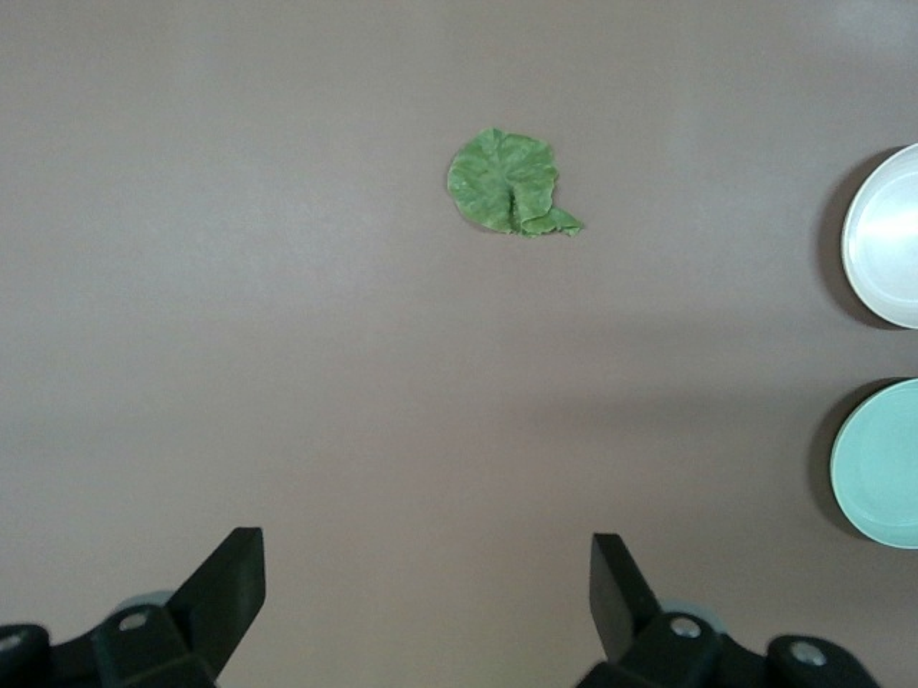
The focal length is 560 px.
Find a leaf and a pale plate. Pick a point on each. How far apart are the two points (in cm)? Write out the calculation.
Leaf: pixel (502, 175), depth ≈ 59.1 cm
Pale plate: pixel (875, 452), depth ≈ 62.3 cm
Difference across the image ≈ 52.1 cm
Depth difference = 62.3 - 59.1 = 3.2 cm
Distance = √(difference across the image² + depth difference²) = √(52.1² + 3.2²) = 52.2 cm
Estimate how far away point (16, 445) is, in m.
0.635
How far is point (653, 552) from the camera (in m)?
0.650
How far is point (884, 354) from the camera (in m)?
0.619
